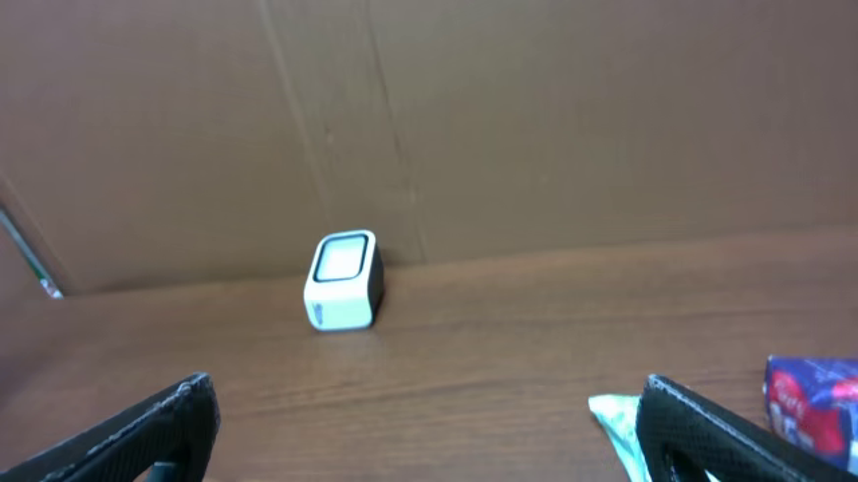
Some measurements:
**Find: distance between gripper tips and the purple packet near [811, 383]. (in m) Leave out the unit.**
0.327

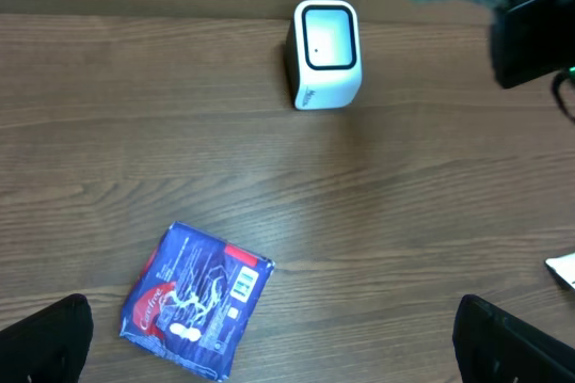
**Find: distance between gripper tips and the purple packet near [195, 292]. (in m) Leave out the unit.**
0.267

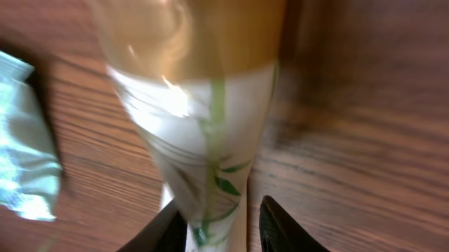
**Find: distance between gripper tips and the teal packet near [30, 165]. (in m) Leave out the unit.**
0.131

